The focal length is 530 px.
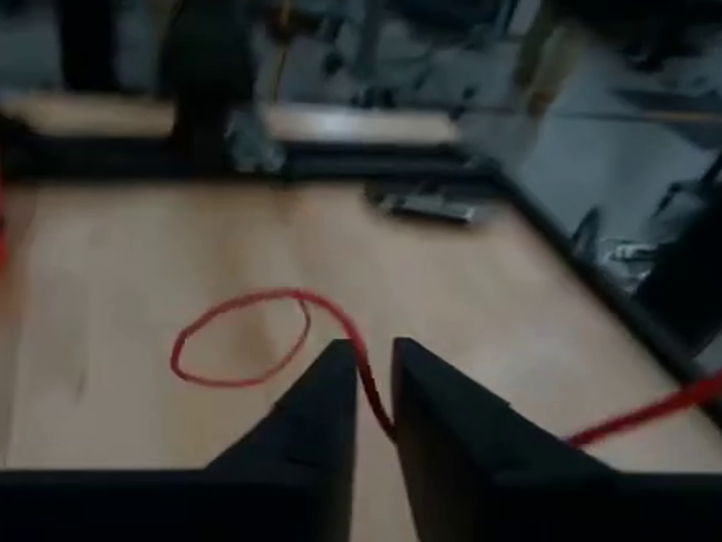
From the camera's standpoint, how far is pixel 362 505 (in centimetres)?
32.6

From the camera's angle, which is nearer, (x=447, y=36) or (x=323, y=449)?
(x=323, y=449)

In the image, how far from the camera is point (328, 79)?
298.3cm

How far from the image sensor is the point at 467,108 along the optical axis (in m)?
3.15

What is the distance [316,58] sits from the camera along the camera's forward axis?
3.20 m

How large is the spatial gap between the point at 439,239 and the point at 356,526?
1.078 feet

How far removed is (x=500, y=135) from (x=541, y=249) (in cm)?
253.5

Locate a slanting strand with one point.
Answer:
(711, 380)

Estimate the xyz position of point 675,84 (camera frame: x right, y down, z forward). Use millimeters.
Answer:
(2533, -1510, 4458)

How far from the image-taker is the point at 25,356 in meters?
0.34

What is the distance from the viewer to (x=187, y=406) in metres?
0.34

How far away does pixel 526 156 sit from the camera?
2824 millimetres

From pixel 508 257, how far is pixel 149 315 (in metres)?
0.37

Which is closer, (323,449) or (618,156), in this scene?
(323,449)

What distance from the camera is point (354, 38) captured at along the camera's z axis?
2869 millimetres

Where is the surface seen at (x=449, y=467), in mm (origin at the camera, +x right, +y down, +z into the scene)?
(12, 26, 71)

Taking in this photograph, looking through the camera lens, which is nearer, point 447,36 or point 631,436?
point 631,436

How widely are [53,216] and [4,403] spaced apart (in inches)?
7.78
